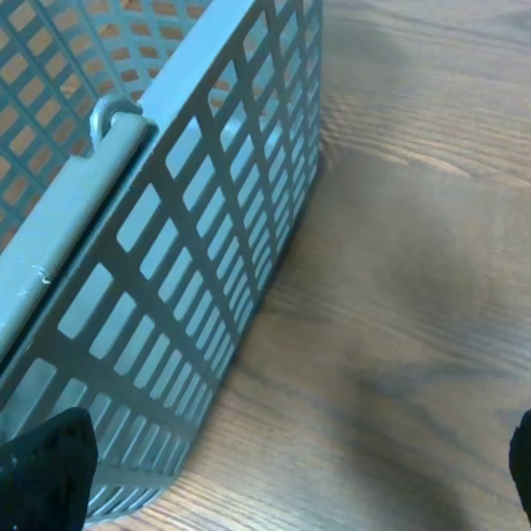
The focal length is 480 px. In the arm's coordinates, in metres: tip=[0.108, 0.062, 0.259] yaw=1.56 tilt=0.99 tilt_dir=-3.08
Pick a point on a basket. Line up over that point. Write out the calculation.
Basket: pixel (49, 267)
Where the gripper would land: (338, 515)
Offset right in the picture ≈ -0.061 m
Offset up in the picture ≈ 0.039 m
Picture right, in the arm's axes = (cos(yaw), sin(yaw)) = (cos(1.56), sin(1.56)) = (0.011, 1.000)
Picture up, in the arm's axes = (-sin(yaw), cos(yaw)) = (-1.000, 0.011)
Move = offset right · picture right + offset up · picture up = -0.061 · (0.011, 1.000) + 0.039 · (-1.000, 0.011) = (-0.040, -0.061) m
New position = tip + move = (0.108, 0.062) + (-0.040, -0.061) = (0.068, 0.001) m
Distance to move = √((-0.040)² + (-0.061)²) = 0.073 m
Lined up to begin with (within 0.02 m)? 0.073 ≥ 0.02, so no
